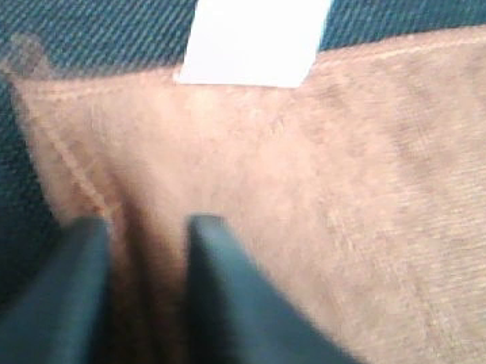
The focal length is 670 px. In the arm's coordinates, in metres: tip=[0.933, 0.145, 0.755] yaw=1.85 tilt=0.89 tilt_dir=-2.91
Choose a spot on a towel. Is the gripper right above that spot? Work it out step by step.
Towel: pixel (366, 187)
Spot straight below the gripper: (140, 278)
Error right in the image ≈ 0.052 m
Error up in the image ≈ 0.025 m
Image right, in the arm's axes = (cos(yaw), sin(yaw)) = (cos(1.85), sin(1.85)) = (-0.276, 0.961)
Image up, in the arm's axes = (-sin(yaw), cos(yaw)) = (-0.961, -0.276)
Move = error right · image right + error up · image up = 0.052 · (-0.276, 0.961) + 0.025 · (-0.961, -0.276) = (-0.038, 0.043) m
New position = tip + move = (0.933, 0.145) + (-0.038, 0.043) = (0.895, 0.188) m
Length of the move = √((-0.038)² + 0.043²) = 0.057 m
Lined up (within 0.02 m)? 0.057 ≥ 0.02, so no
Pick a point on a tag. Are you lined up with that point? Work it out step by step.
Tag: pixel (256, 18)
Spot straight below the gripper: (140, 278)
Error right in the image ≈ 0.031 m
Error up in the image ≈ 0.072 m
Image right, in the arm's axes = (cos(yaw), sin(yaw)) = (cos(1.85), sin(1.85)) = (-0.276, 0.961)
Image up, in the arm's axes = (-sin(yaw), cos(yaw)) = (-0.961, -0.276)
Move = error right · image right + error up · image up = 0.031 · (-0.276, 0.961) + 0.072 · (-0.961, -0.276) = (-0.078, 0.010) m
New position = tip + move = (0.933, 0.145) + (-0.078, 0.010) = (0.855, 0.155) m
Length of the move = √((-0.078)² + 0.010²) = 0.079 m
Lined up (within 0.02 m)? 0.079 ≥ 0.02, so no
